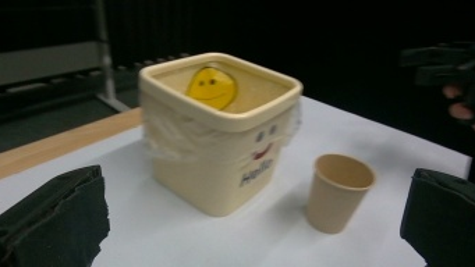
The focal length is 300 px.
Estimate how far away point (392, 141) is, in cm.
60.3
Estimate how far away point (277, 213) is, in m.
0.404
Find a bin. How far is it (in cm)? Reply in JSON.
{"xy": [213, 141], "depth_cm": 31.8}
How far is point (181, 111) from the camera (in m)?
0.323
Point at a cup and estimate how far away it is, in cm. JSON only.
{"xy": [330, 185], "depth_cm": 33.5}
